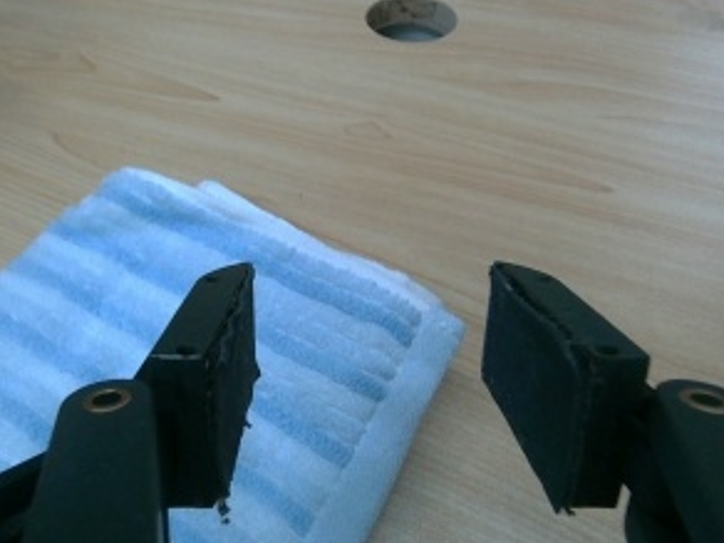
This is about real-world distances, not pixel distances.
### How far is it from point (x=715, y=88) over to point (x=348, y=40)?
approx. 176mm

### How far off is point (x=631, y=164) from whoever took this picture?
approx. 227mm

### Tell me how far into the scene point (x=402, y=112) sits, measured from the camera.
approx. 244mm

